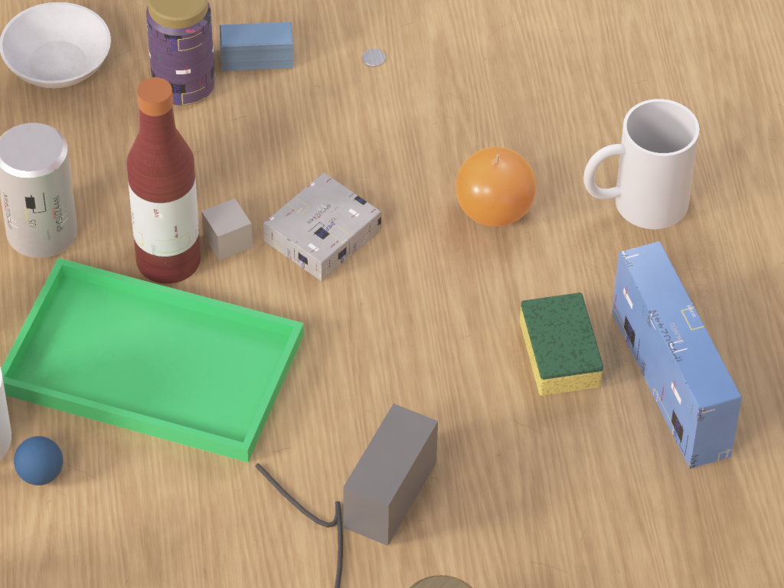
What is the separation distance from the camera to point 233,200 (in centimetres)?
265.0

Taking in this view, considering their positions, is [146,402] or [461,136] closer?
[146,402]

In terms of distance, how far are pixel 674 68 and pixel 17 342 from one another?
2.335 ft

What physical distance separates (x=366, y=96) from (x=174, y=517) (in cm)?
52.0

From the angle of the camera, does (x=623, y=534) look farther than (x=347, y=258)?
No

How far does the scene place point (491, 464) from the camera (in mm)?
2509

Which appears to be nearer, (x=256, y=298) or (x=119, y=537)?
(x=119, y=537)

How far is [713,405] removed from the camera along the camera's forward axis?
8.007 feet

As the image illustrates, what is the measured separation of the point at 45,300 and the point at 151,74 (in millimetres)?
282

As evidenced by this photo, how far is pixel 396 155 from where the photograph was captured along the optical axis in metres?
2.731

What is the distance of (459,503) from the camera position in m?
2.483

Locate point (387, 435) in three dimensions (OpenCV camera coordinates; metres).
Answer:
(-0.004, 0.121, 2.451)

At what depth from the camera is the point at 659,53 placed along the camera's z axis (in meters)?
2.817

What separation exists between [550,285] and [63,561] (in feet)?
1.724

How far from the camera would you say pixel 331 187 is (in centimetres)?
266.9

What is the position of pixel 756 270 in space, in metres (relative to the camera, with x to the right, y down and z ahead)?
(0.338, -0.022, 2.648)

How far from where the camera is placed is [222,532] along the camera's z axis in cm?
246.2
